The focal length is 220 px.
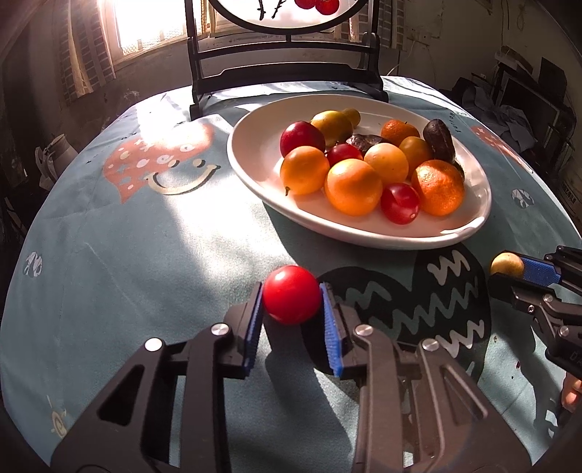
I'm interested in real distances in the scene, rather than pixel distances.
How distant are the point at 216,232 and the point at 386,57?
3.835ft

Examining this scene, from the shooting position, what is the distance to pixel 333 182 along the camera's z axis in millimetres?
138

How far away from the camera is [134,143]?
0.241 m

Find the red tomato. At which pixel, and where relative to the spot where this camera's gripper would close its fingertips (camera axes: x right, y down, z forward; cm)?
(291,294), offset (0.1, -0.5, -2.8)

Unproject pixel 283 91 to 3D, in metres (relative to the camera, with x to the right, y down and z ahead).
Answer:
(-0.015, -0.278, 0.385)

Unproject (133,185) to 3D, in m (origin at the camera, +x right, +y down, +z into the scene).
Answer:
(-0.164, -0.047, 0.187)

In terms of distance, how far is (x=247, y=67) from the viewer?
0.323 metres

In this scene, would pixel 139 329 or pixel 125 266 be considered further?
pixel 125 266

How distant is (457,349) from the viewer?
0.096m

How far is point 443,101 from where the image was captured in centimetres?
38.6

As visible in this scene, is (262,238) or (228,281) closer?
(228,281)

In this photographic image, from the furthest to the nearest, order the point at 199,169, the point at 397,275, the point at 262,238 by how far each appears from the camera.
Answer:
the point at 199,169 > the point at 262,238 > the point at 397,275

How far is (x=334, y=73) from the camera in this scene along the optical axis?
354 millimetres

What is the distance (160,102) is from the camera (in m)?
0.398

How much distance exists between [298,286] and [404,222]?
0.087 meters

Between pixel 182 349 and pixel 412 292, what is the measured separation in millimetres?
131

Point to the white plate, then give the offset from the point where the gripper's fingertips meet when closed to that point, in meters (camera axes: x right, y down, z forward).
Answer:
(262,163), offset (-0.025, -0.094, 0.060)

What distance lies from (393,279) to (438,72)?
4.600 ft

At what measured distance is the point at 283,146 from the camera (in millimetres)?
176
